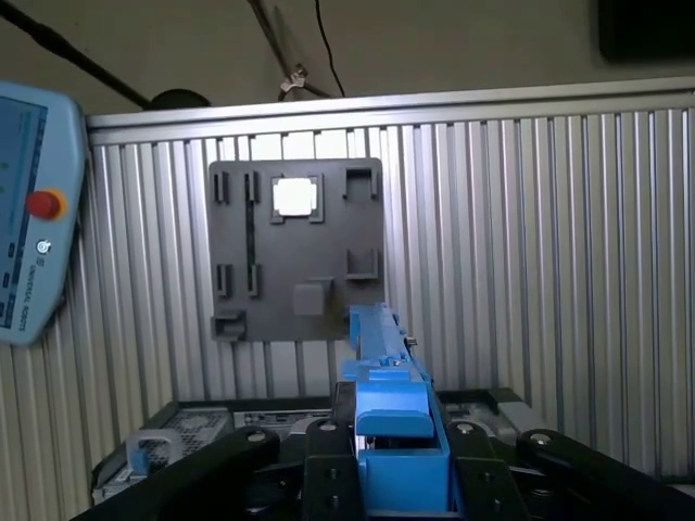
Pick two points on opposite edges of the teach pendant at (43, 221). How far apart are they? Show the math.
Physical size ≈ 27.2 cm
Edges: (43, 89), (43, 328)
Size in pixels = 328 − 89 = 239 px
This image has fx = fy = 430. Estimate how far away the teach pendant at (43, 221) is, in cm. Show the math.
Distance from the camera = focal length × physical size / size in pixels = 430 × 27.2 / 239 = 48.9 cm
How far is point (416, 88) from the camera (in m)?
1.305
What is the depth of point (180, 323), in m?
0.523
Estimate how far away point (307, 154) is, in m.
0.510
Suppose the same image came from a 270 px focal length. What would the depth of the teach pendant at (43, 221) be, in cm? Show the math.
Distance from the camera = focal length × physical size / size in pixels = 270 × 27.2 / 239 = 30.7 cm
